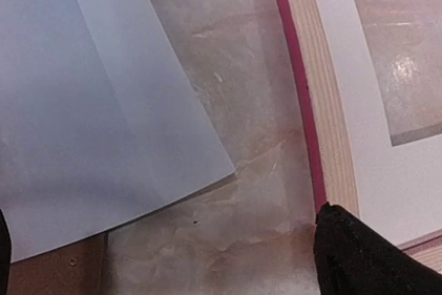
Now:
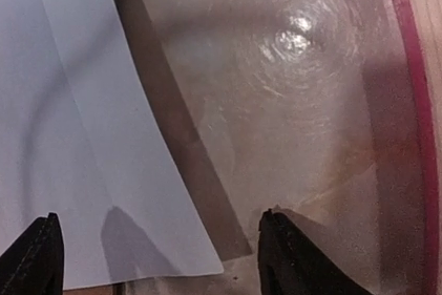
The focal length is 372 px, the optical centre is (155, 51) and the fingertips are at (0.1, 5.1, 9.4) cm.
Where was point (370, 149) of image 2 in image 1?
[277, 134]
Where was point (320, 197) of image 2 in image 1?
[248, 163]
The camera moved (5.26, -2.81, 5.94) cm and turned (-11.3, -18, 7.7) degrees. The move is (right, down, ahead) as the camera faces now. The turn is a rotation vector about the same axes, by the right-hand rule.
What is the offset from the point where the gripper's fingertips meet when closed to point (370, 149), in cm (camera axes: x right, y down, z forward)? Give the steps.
Match in image 1: (277, 134)
Lens distortion: too large to triangulate
Depth ≈ 8.2 cm
Right of the camera ≈ 5.5 cm
Down from the camera ≈ 2.5 cm
Offset = (right, down, depth) − fingertips = (5.5, 2.5, 8.2) − (0.1, 5.1, 9.4) = (5.4, -2.6, -1.2) cm
Would closing now pinch that exact spot? no
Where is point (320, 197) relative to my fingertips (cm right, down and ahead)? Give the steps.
Match in image 1: (248, 163)
Lens distortion: too large to triangulate
Depth ≈ 8.7 cm
Right of the camera ≈ 4.4 cm
Down from the camera ≈ 3.9 cm
Offset = (right, down, depth) − fingertips = (4.4, 3.9, 8.7) − (0.1, 5.1, 9.4) = (4.3, -1.2, -0.7) cm
Would closing now pinch that exact spot? maybe
